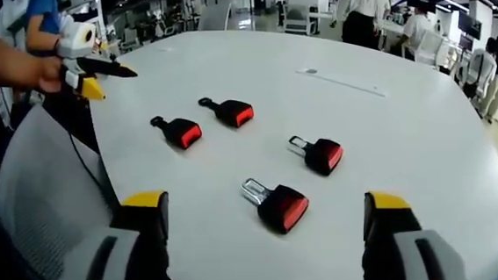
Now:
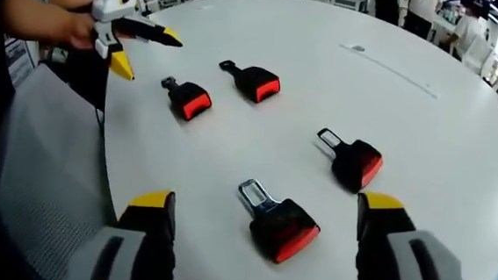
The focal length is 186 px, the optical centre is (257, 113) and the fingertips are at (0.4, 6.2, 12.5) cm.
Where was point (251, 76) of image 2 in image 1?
[228, 108]
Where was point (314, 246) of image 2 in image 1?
[308, 214]
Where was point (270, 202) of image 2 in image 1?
[267, 190]
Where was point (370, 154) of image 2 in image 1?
[331, 146]
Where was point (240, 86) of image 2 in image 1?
[221, 117]
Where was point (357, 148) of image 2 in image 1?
[320, 145]
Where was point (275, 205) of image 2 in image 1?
[271, 192]
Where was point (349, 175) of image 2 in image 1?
[318, 164]
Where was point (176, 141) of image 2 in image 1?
[179, 165]
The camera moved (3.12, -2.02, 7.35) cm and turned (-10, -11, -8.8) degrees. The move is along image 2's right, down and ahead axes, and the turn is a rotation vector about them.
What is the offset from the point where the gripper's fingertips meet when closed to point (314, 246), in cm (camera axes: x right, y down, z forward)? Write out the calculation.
Match in image 1: (308, 214)
Lens distortion: too large to triangulate
Estimated depth ~ 13.4 cm
Right of the camera ~ 5.3 cm
Down from the camera ~ 12.4 cm
From the fingertips = (right, down, depth) - fingertips = (5.3, 12.4, 13.4) - (0.4, 6.2, 12.5) = (4.9, 6.2, 0.9) cm
Between the fingers? no
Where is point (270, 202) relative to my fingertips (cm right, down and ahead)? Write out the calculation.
Match in image 1: (267, 190)
Lens distortion: small
With the camera's turn undone = (267, 190) rotated by (10, 11, 8.8) degrees = (293, 159)
Parallax in y = 159 - 202 = -43 px
Pixels from centre = 159 - 113 = 46 px
Depth = (focal length * move down - pixels from centre * move ahead) / parallax = (186 * (-2.02) - 46 * 7.35) / (-43) = (-375.72 - 338.1) / (-43) = -713.82 / (-43) = 16.6 cm
Right of the camera ~ 1.2 cm
Down from the camera ~ 8.7 cm
From the fingertips = (right, down, depth) - fingertips = (1.2, 8.7, 16.6) - (0.4, 6.2, 12.5) = (0.8, 2.5, 4.1) cm
Between the fingers? no
